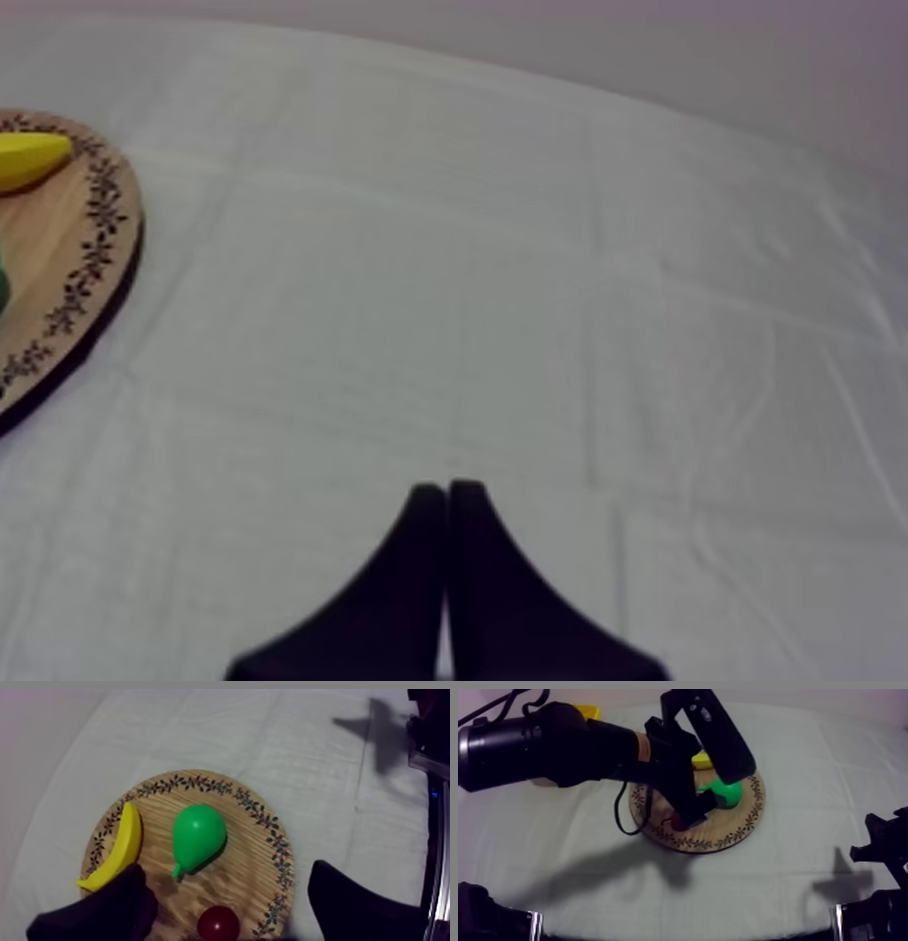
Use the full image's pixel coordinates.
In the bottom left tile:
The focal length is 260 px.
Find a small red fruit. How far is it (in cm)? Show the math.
Location: (219, 924)
Opposite edges: (197, 922), (239, 922)
Span in the image = 239 − 197 = 42 px
Real span ≈ 4.9 cm
Distance = focal length × real span ÷ span in the image = 260 × 4.9 ÷ 42 = 30.3 cm
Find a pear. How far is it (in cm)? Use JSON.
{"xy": [197, 834], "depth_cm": 31.1}
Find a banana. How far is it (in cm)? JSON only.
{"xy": [118, 849], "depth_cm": 34.7}
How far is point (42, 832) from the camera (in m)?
0.45
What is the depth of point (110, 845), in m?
0.39
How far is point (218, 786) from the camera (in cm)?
38.4
